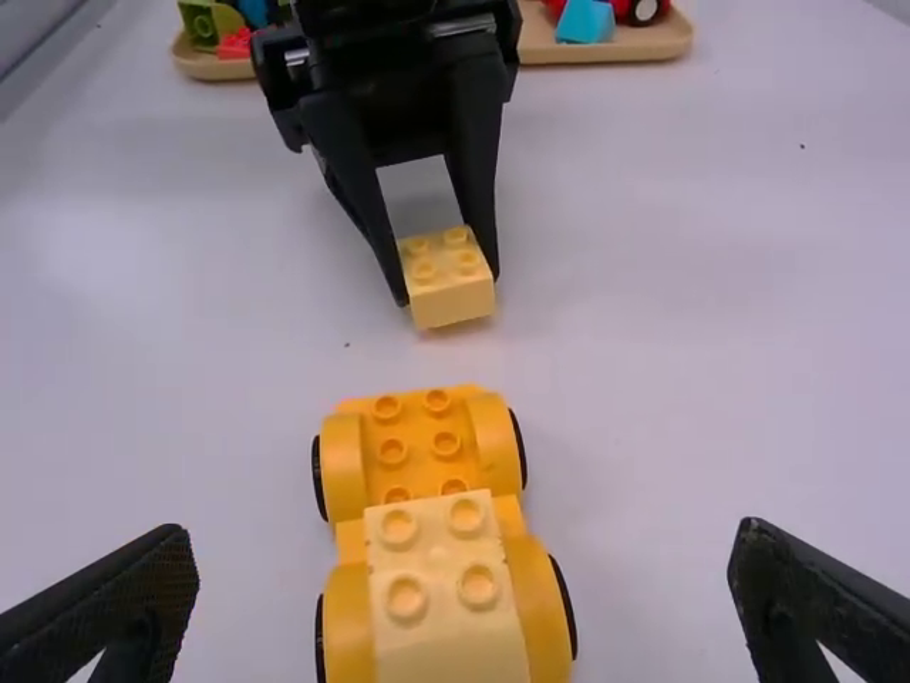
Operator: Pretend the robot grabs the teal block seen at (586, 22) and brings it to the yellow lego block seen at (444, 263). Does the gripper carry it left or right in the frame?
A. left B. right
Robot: A
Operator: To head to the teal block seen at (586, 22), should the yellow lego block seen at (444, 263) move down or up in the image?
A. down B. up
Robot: B
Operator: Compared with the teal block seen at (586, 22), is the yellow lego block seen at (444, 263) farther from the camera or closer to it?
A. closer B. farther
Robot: A
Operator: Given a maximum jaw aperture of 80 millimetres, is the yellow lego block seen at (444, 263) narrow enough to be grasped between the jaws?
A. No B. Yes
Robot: B
